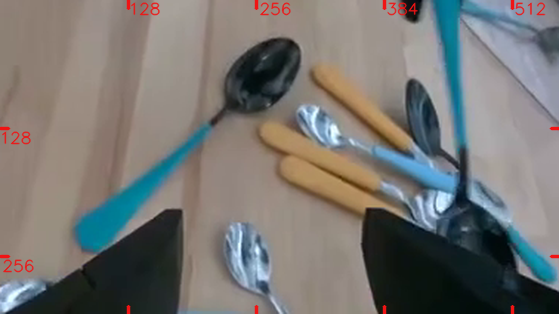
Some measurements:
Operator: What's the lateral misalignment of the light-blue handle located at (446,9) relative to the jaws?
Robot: right: 9.1 cm
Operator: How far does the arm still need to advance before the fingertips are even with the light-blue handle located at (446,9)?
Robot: roughly 13.1 cm
